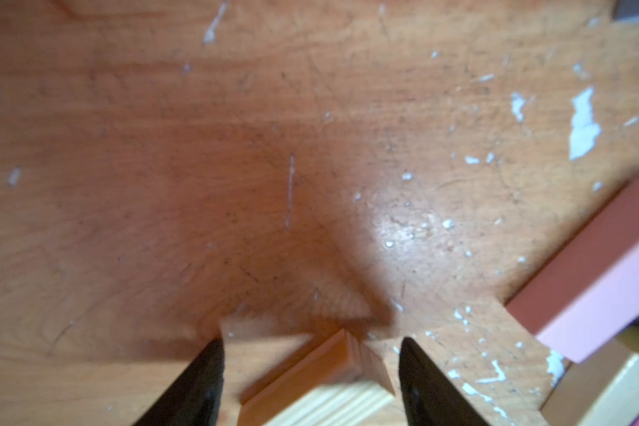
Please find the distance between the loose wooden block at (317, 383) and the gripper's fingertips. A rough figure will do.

1 centimetre

